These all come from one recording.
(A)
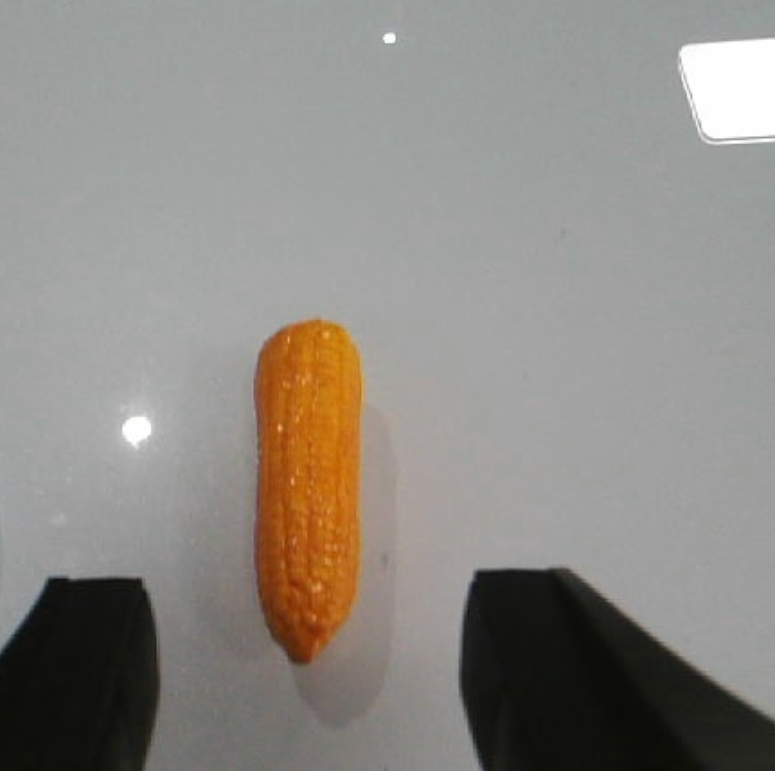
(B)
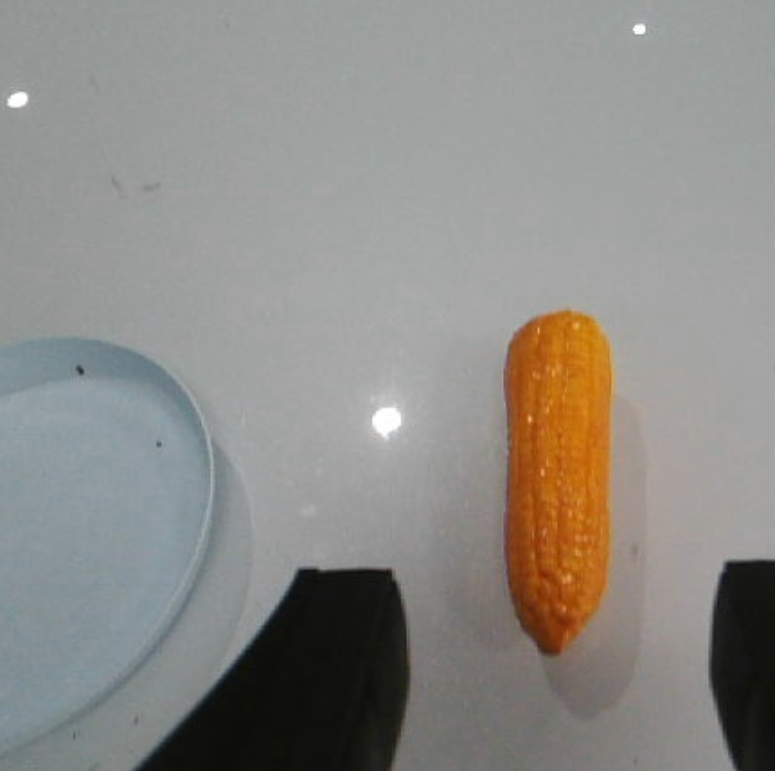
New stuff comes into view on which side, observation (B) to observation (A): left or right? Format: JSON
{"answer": "right"}
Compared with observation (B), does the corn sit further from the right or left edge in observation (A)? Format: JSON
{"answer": "right"}
